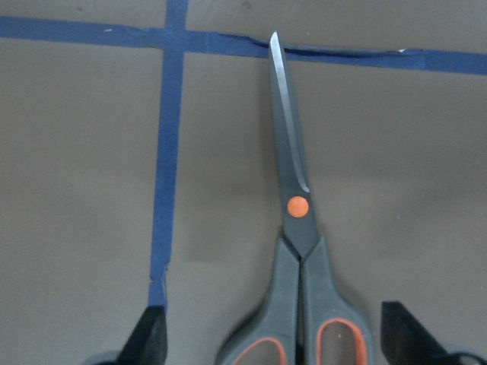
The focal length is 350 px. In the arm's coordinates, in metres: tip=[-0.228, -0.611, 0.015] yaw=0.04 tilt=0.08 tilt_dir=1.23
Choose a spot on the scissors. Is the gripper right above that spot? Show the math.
Scissors: pixel (294, 206)
Spot straight below the gripper: (269, 302)
Offset right in the picture ≈ 0.013 m
Offset up in the picture ≈ 0.048 m
Picture right, in the arm's axes = (cos(yaw), sin(yaw)) = (cos(0.04), sin(0.04)) = (0.999, 0.040)
Picture up, in the arm's axes = (-sin(yaw), cos(yaw)) = (-0.040, 0.999)
Move = offset right * picture right + offset up * picture up = 0.013 * (0.999, 0.040) + 0.048 * (-0.040, 0.999) = (0.011, 0.048) m
Target = tip + move = (-0.228, -0.611) + (0.011, 0.048) = (-0.217, -0.563) m
Length of the move = sqrt(0.011^2 + 0.048^2) = 0.049 m
Lined up (within 0.02 m)? 0.049 >= 0.02, so no
